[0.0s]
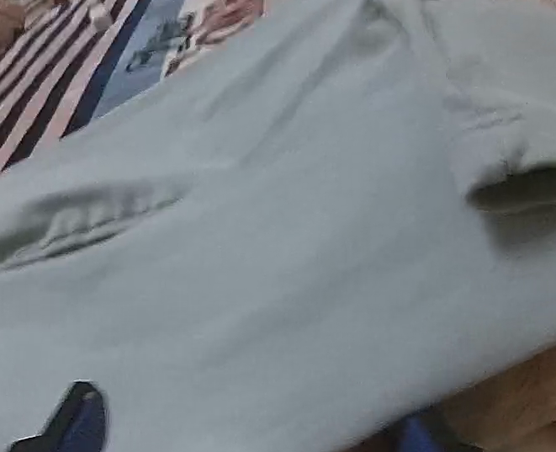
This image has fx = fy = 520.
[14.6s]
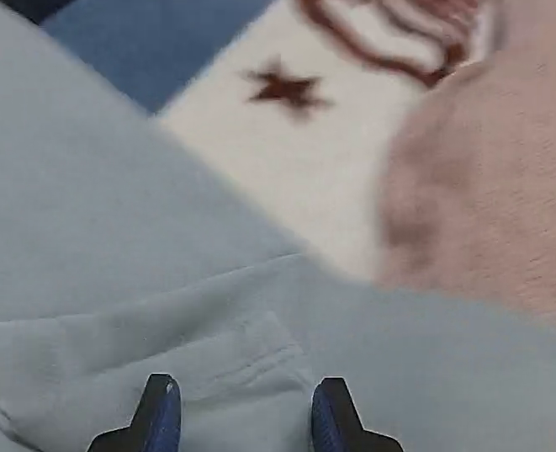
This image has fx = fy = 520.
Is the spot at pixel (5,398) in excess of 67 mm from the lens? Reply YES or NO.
YES
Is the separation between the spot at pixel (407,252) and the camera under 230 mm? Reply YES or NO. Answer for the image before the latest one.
YES
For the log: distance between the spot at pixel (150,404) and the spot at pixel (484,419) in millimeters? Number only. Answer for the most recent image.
79
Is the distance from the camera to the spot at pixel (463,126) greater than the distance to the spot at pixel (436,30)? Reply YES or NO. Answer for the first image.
NO
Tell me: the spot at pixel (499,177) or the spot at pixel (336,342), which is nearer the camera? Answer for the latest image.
spot at pixel (336,342)
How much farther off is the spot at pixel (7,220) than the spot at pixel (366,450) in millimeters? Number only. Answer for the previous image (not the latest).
179
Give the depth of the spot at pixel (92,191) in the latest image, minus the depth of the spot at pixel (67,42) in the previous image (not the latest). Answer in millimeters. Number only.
-609
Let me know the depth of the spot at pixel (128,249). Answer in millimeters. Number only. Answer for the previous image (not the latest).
233
